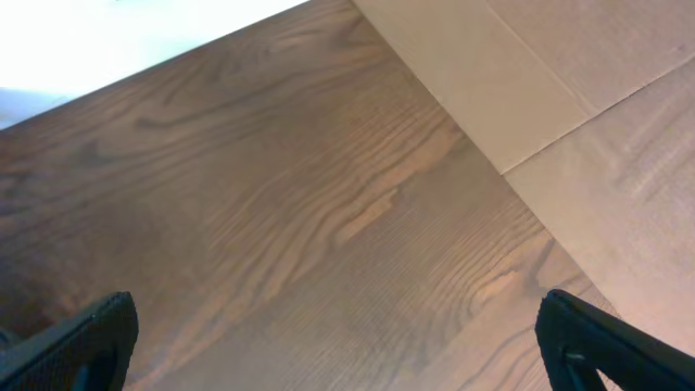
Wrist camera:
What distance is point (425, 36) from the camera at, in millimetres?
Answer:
Approximately 528 millimetres.
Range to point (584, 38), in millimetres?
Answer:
I'd estimate 411 millimetres.
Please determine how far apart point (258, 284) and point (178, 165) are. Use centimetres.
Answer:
My estimate is 18.4 centimetres.
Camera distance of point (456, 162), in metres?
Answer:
The depth is 0.531 metres.
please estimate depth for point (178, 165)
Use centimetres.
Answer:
I'd estimate 45.1 centimetres.
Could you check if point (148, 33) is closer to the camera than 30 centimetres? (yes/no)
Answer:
no
